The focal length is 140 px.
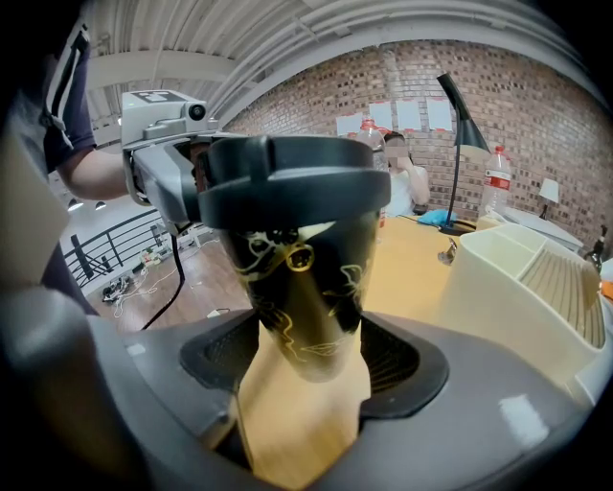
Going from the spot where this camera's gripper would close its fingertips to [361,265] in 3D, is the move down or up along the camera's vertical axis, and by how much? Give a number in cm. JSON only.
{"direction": "up", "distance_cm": 4.4}

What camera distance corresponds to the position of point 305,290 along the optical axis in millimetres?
51

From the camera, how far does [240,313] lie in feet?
0.243

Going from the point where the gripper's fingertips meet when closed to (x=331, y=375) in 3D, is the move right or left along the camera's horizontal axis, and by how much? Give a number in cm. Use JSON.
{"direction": "right", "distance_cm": 2.6}

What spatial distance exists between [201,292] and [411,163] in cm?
224.7

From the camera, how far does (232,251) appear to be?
0.050 meters

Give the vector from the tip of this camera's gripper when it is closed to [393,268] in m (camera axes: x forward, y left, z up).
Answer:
(0.162, -0.178, -0.004)

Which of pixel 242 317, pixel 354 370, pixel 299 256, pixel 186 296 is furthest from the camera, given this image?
pixel 186 296

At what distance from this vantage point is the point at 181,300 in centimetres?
119.8

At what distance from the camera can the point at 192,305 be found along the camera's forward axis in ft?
3.738

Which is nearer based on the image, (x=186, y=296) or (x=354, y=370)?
(x=354, y=370)

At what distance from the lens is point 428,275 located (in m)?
0.230

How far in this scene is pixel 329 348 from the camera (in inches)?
2.73

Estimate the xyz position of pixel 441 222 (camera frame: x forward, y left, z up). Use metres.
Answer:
(0.421, -0.485, 0.071)

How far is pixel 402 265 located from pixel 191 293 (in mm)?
1908

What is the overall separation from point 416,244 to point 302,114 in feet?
6.522

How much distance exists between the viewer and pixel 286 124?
163.5cm

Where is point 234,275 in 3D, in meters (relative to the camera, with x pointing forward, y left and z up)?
(1.526, 0.868, -0.396)

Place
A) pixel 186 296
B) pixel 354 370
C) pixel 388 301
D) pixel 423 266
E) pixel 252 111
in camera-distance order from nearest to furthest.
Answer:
1. pixel 354 370
2. pixel 388 301
3. pixel 423 266
4. pixel 186 296
5. pixel 252 111

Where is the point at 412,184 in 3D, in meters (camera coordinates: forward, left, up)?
(0.822, -0.697, 0.385)

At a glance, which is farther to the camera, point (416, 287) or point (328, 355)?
point (416, 287)

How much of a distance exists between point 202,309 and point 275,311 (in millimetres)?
1559

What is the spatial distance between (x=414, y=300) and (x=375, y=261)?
124 mm

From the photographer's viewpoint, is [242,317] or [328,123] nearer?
[242,317]

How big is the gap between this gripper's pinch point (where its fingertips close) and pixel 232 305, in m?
1.337

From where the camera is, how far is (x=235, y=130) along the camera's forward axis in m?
2.237

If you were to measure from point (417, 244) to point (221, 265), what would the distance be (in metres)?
2.075
